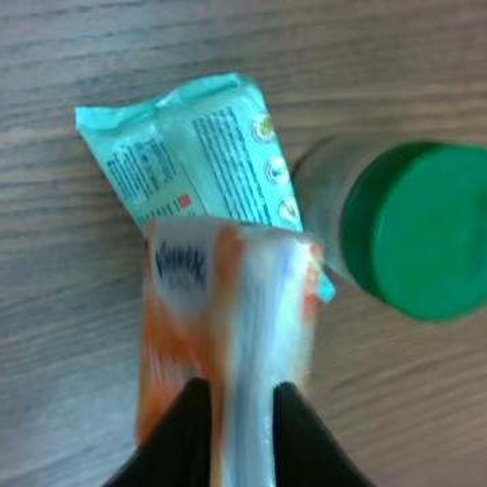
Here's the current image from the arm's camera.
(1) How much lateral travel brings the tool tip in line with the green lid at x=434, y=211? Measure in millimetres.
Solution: right 65
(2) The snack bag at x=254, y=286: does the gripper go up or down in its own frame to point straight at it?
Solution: up
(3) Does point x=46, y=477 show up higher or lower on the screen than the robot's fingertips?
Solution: lower
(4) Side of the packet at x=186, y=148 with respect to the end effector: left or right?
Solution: left
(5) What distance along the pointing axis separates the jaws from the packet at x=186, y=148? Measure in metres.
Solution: 0.105
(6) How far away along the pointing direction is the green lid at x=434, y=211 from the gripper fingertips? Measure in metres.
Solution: 0.070
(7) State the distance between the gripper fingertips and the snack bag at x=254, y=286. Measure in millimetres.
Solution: 27
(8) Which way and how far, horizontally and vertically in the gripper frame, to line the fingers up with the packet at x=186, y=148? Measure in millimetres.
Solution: left 25; up 32
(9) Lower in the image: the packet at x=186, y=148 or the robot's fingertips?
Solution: the robot's fingertips
